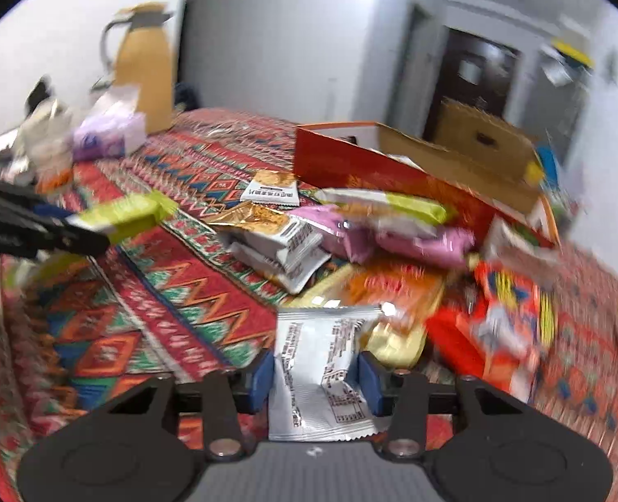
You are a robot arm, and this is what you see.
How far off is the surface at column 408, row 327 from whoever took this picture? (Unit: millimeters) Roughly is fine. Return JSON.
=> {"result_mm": 176}
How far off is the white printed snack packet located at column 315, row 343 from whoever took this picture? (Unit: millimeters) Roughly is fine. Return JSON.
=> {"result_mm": 135}
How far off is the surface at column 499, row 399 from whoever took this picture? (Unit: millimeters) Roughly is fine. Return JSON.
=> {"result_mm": 66}
